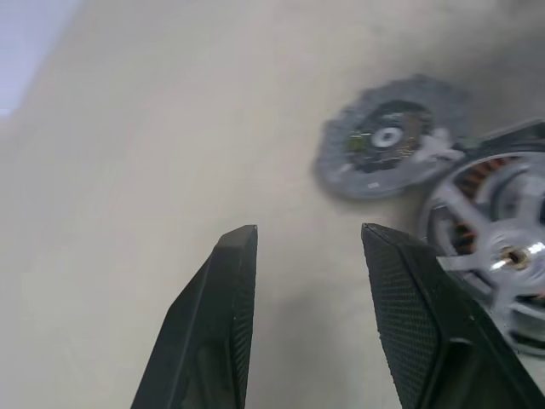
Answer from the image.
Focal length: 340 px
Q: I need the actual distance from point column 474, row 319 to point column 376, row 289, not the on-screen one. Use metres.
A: 0.032 metres
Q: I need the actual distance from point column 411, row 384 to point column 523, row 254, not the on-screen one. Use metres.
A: 0.095 metres
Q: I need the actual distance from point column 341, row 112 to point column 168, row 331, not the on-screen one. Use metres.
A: 0.190 metres
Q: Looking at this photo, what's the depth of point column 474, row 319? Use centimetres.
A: 6.1 centimetres
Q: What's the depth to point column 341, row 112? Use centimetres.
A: 22.1 centimetres
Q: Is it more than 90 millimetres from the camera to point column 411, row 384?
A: no
